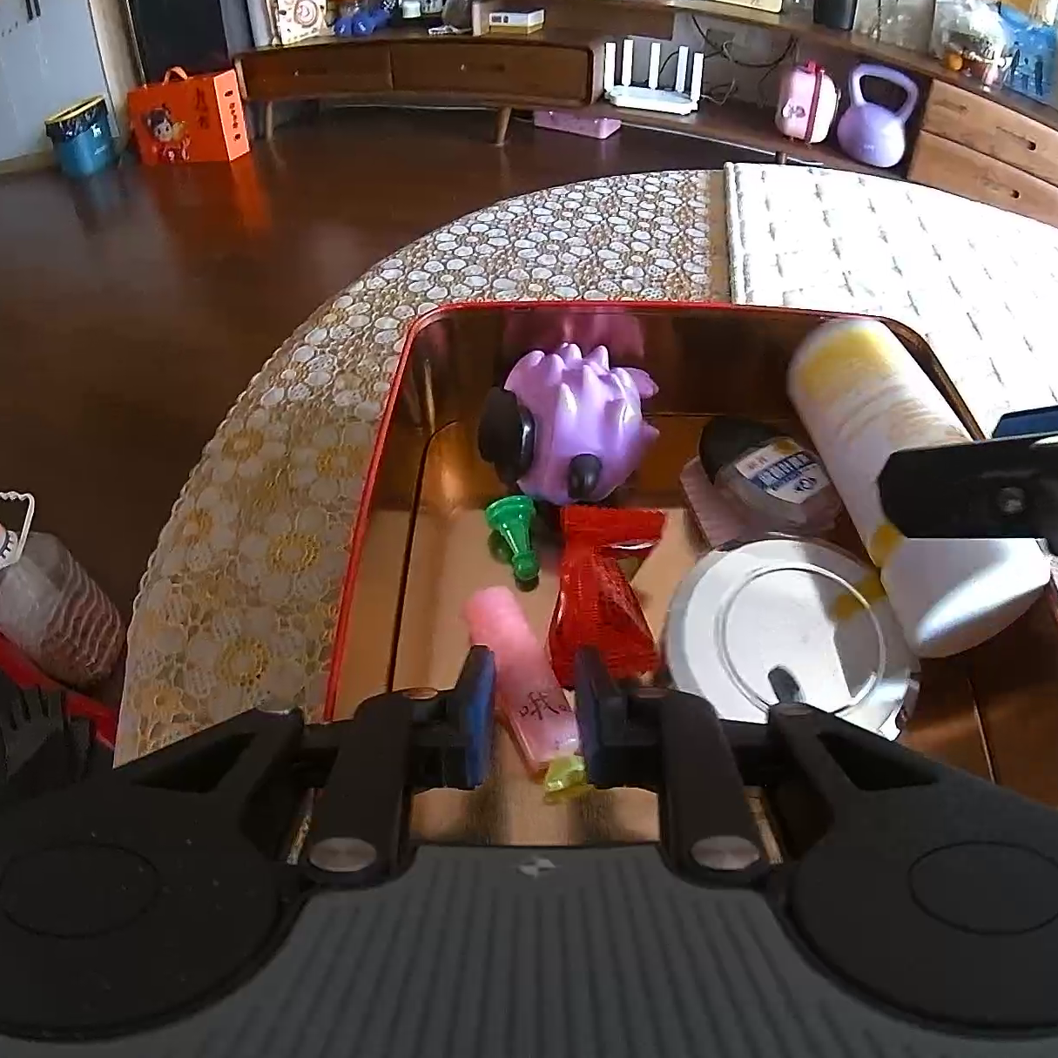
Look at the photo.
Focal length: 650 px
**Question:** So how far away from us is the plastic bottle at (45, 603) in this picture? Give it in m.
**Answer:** 0.576 m.

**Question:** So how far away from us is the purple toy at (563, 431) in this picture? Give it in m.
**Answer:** 0.190 m.

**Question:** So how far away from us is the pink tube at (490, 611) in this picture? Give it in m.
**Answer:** 0.183 m.

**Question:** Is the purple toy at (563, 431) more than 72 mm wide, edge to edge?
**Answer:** no

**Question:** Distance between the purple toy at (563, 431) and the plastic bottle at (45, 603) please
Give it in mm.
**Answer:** It comes to 691 mm.

